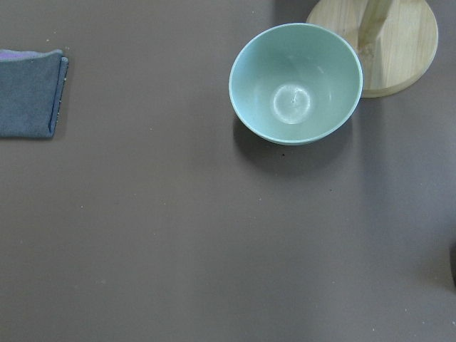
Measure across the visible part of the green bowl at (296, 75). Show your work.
True size ≈ 13.4 cm
Opposite edges: (229, 84), (362, 84)
Apparent size = 362 − 229 = 133 px
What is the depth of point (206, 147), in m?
0.399
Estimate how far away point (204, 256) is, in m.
0.372
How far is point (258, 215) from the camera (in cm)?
37.1
